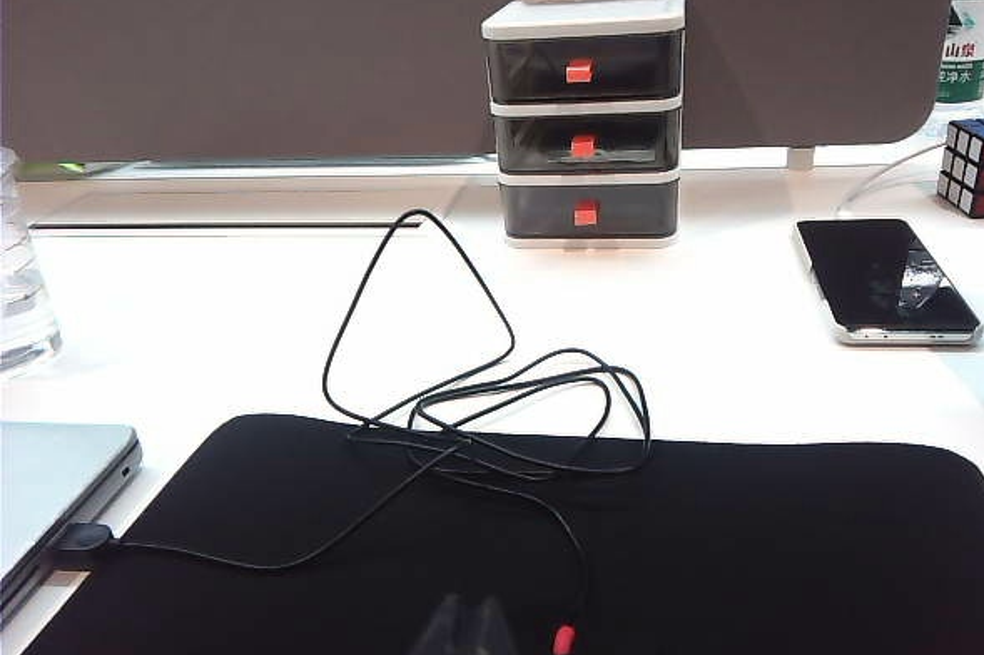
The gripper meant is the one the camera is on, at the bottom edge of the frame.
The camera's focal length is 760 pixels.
<question>How far to the left or right of where the gripper is pointing is the slim silver-grey laptop? Use cm. Leave out the unit. Count left as positive.</question>
<answer>20.9</answer>
<question>Before grasping the phone, should you move the gripper right? (Y/N)</question>
<answer>Y</answer>
<question>If the hand keeps moving straight where it points, how far until the fingertips are level with the phone? Use cm. Leave out the unit.</question>
<answer>34.0</answer>
<question>Along the gripper's forward direction, how far do the fingertips have left to the slim silver-grey laptop? Use cm. Leave out the unit.</question>
<answer>19.0</answer>
